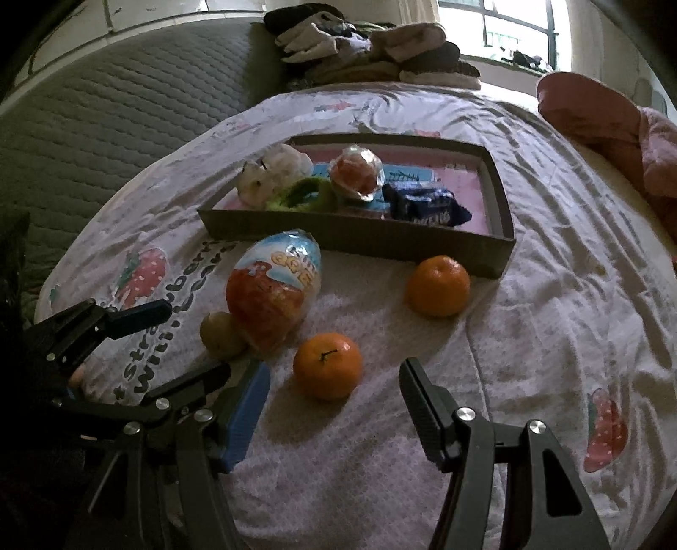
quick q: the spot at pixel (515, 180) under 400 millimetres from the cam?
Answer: Yes.
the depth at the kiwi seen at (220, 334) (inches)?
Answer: From the viewpoint of this photo, the kiwi seen at (220, 334) is 5.9 inches away.
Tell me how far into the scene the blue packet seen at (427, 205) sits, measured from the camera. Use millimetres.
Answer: Along the camera's viewing axis, the blue packet seen at (427, 205) is 190 millimetres out.
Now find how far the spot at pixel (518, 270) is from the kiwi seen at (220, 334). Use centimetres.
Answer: Measured point to point, the kiwi seen at (220, 334) and the spot at pixel (518, 270) are 22.2 centimetres apart.
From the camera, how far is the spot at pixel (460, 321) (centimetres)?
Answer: Along the camera's viewing axis, the spot at pixel (460, 321) is 15.2 centimetres out.
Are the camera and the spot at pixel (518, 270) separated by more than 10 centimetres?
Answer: Yes.
